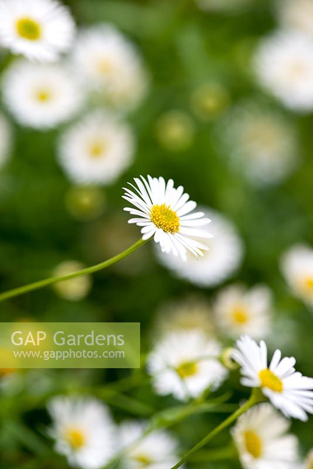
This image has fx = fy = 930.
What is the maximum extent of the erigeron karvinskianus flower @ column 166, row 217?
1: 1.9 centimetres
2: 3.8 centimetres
1
